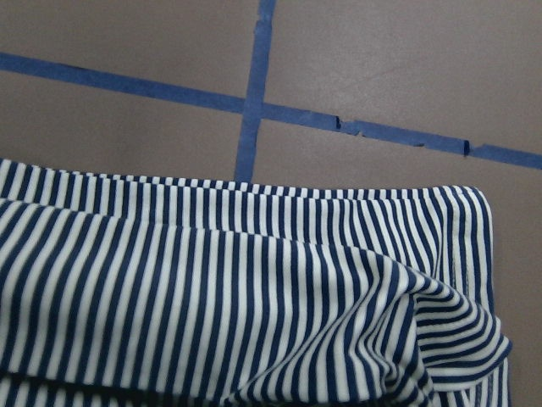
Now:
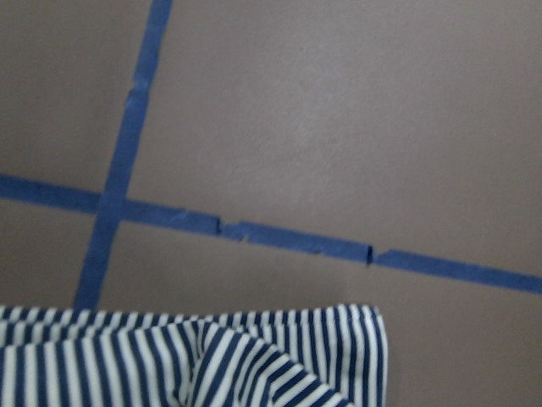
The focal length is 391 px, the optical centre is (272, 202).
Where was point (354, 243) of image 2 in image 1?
[452, 139]
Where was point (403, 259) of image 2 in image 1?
[496, 152]
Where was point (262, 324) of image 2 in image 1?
[383, 197]
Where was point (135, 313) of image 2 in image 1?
[281, 186]
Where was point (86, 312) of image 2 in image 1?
[245, 183]
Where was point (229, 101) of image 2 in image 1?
[335, 28]
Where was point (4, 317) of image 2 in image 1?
[185, 185]
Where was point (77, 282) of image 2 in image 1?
[234, 163]
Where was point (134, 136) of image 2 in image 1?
[264, 55]
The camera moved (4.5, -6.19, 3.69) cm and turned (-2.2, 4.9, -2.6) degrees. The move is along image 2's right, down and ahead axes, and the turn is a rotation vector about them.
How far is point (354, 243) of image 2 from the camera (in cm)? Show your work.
Same point in image 1: (452, 139)
Lens distortion: small
Without the rotation = (452, 139) rotated by (2.2, -4.9, 2.6) degrees = (417, 133)
Shift in y = 133 - 243 = -110 px
Pixels from centre = 133 - 202 = -69 px
Depth = (focal length * move down - pixels from centre * move ahead) / shift = (391 * (-6.19) - (-69) * 3.69) / (-110) = (-2420.29 - (-254.61)) / (-110) = -2165.68 / (-110) = 19.7 cm
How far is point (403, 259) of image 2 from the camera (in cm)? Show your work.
Same point in image 1: (496, 152)
Lens distortion: small
Without the rotation = (496, 152) rotated by (2.2, -4.9, 2.6) degrees = (457, 148)
Shift in y = 148 - 259 = -111 px
Pixels from centre = 148 - 202 = -54 px
Depth = (focal length * move down - pixels from centre * move ahead) / shift = (391 * (-6.19) - (-54) * 3.69) / (-111) = (-2420.29 - (-199.26)) / (-111) = -2221.03 / (-111) = 20.0 cm
